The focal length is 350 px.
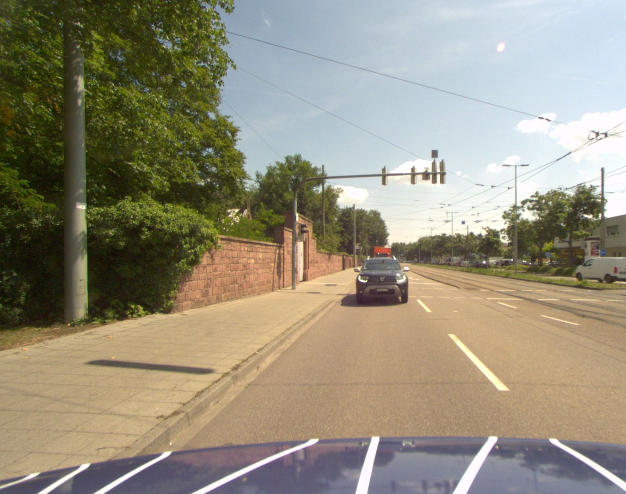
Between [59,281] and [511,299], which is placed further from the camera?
[511,299]

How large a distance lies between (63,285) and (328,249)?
2411 cm

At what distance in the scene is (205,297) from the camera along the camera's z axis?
10188mm

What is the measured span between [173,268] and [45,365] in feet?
11.0

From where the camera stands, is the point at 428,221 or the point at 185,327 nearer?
the point at 185,327

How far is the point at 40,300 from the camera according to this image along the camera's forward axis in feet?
28.4

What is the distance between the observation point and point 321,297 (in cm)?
1469

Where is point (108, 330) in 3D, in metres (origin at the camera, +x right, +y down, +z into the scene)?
(-3.86, 1.65, 7.59)

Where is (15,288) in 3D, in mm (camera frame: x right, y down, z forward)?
(-5709, 848, 8049)

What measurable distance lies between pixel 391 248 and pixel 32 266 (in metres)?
46.8

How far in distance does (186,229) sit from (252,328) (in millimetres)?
2696

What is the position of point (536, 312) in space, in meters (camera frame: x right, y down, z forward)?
(7.14, 2.08, 9.86)

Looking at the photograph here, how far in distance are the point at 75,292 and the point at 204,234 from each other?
285cm

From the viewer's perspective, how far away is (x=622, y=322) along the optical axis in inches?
317

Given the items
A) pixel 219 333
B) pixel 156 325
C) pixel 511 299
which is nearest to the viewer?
pixel 219 333

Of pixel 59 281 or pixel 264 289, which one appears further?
pixel 264 289

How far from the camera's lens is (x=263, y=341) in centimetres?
680

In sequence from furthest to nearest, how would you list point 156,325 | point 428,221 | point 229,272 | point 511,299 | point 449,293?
point 428,221
point 449,293
point 511,299
point 229,272
point 156,325

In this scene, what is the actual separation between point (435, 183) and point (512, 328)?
969cm

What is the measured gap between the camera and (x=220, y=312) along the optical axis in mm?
10047

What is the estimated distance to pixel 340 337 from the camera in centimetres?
739

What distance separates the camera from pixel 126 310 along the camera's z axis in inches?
329

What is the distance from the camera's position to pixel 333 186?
2519 inches
